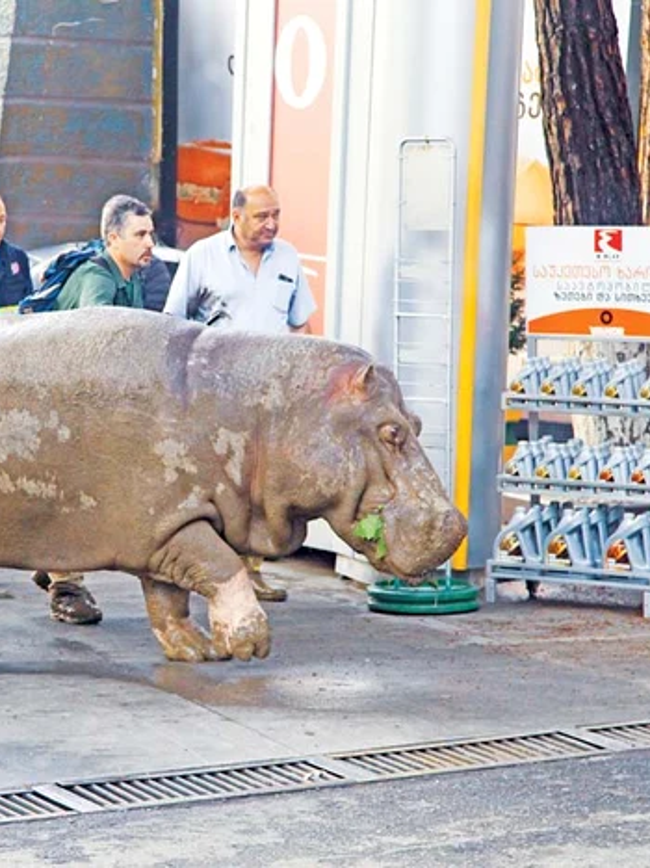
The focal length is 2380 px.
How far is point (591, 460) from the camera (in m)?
10.812
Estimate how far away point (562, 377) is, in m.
10.836
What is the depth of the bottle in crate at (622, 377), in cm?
1075.0
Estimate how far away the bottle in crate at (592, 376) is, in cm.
1081.2
